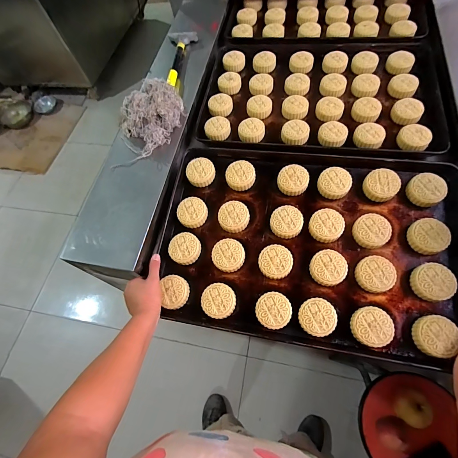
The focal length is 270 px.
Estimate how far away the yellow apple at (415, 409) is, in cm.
71.1
